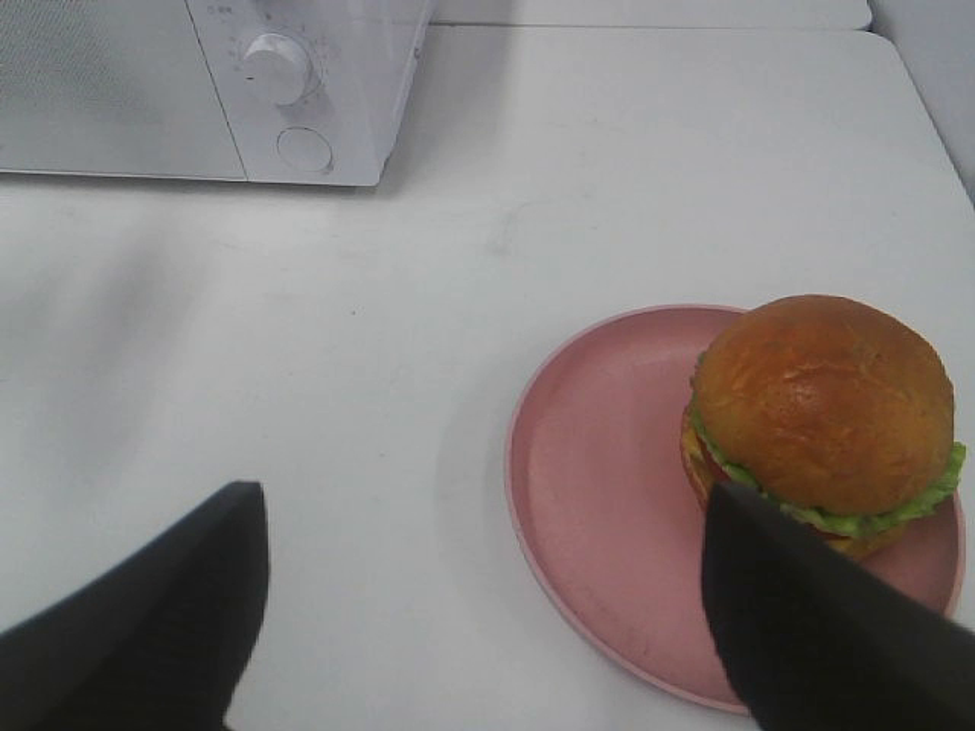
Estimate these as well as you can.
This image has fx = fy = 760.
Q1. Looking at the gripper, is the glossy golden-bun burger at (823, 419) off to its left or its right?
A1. That's right.

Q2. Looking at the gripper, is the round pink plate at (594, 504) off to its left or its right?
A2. That's right.

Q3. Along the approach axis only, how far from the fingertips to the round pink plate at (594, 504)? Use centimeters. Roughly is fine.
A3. Close to 22 centimeters.

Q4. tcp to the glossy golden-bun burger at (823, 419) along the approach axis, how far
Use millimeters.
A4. Approximately 166 millimeters.

